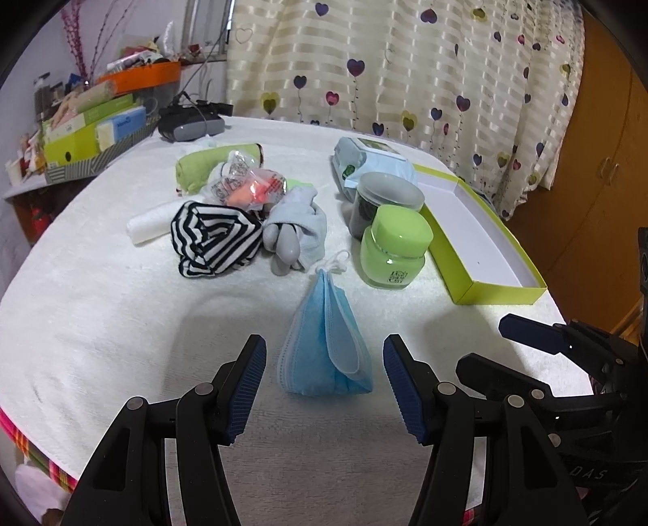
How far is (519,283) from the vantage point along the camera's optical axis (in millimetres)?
265

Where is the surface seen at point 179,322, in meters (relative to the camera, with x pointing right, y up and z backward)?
(-0.105, -0.034, -0.158)

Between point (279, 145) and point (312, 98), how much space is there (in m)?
0.375

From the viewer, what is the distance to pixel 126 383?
11.6 centimetres

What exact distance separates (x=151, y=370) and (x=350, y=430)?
134 mm

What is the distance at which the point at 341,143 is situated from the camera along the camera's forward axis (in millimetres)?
351

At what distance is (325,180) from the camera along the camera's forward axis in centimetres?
34.5

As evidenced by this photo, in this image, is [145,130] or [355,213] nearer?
[355,213]

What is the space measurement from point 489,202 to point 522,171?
27.0 centimetres

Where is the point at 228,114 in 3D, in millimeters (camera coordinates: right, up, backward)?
(-209, 351, -436)

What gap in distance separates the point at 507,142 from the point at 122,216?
1220 millimetres

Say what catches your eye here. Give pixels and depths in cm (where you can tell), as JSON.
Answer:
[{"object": "green rolled cloth", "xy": [202, 168], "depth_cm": 24.0}, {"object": "cluttered shelf", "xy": [89, 125]}, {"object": "black-and-white striped cloth", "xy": [213, 239], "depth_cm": 16.5}]

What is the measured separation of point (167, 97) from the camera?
567mm

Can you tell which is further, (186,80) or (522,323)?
(186,80)

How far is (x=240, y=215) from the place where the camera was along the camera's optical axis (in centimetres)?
18.3

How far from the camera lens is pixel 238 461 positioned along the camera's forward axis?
0.344 feet

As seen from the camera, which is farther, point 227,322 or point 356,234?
point 356,234

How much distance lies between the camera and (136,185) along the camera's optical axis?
0.896 ft
